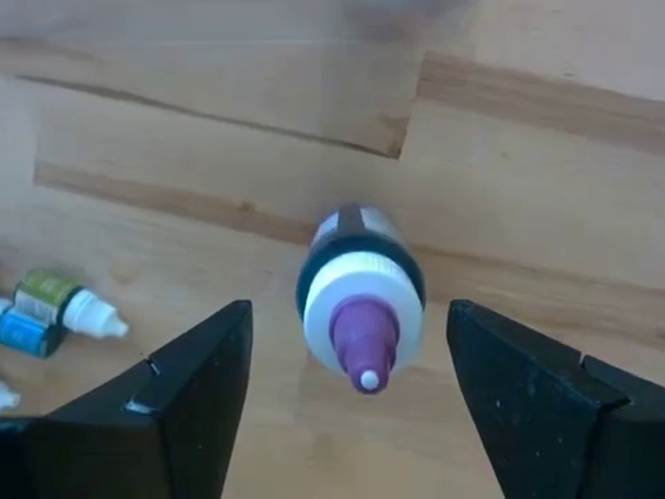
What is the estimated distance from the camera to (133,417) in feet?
0.183

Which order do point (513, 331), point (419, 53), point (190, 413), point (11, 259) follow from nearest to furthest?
point (190, 413), point (513, 331), point (419, 53), point (11, 259)

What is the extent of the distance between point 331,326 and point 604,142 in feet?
0.499

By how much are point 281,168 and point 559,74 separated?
0.116m

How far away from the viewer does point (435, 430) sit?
0.695 ft

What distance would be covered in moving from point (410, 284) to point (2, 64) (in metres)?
0.198

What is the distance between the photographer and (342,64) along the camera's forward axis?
181mm

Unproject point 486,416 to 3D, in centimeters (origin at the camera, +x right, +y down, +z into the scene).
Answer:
(3.1, 3.3, 9.0)

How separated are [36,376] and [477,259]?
21.6cm

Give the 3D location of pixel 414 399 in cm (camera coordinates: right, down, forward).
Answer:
(3.8, 6.9, 20.9)

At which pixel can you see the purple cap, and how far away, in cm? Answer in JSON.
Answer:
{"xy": [365, 305], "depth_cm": 9.5}

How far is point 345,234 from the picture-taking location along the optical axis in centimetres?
12.0

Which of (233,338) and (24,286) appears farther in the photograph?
(24,286)

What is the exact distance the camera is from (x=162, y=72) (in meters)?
0.184

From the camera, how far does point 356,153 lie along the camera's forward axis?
0.617 ft

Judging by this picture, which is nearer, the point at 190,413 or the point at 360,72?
the point at 190,413

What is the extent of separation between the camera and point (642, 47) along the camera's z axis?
0.176 meters

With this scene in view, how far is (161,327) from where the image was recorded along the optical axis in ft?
0.679
